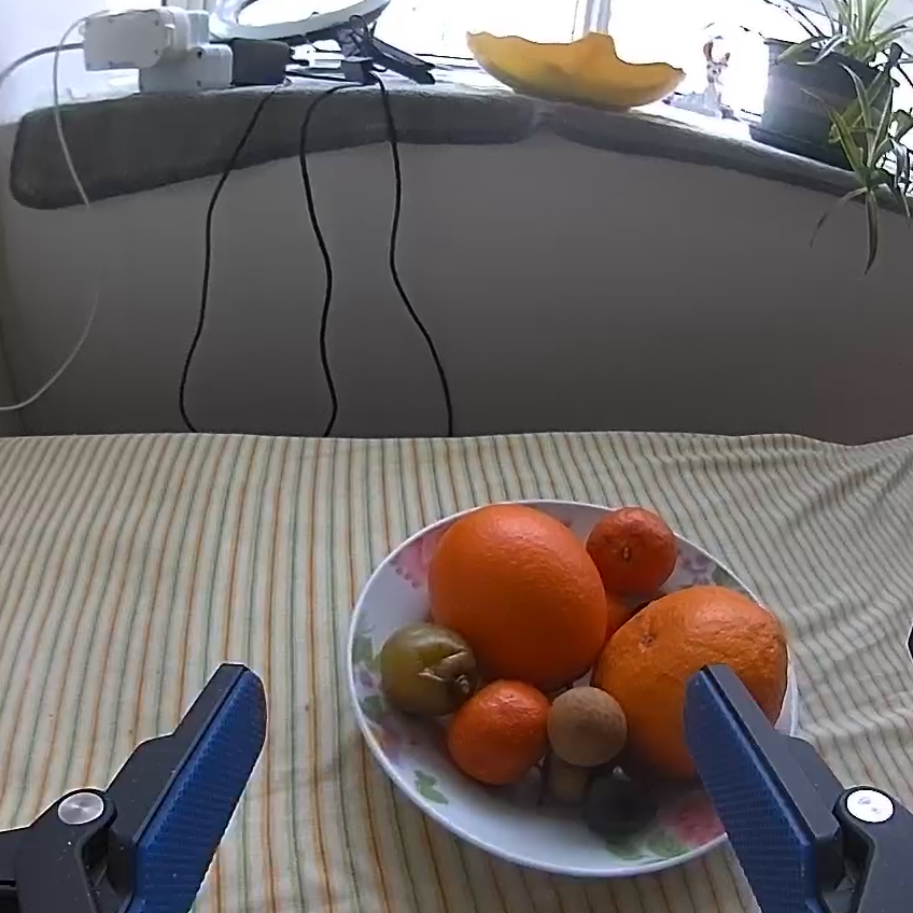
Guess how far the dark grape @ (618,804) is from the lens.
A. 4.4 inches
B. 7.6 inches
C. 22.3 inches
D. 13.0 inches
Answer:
B.
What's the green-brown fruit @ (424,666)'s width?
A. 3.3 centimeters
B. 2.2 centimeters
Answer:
A.
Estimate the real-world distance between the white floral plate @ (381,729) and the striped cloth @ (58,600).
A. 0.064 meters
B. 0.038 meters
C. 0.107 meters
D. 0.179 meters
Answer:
D.
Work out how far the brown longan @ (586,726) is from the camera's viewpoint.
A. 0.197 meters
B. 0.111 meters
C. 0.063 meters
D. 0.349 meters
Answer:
A.
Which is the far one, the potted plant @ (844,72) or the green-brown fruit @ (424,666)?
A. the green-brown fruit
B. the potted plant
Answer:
B.
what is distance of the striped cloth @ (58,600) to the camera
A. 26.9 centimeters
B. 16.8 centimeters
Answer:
A.
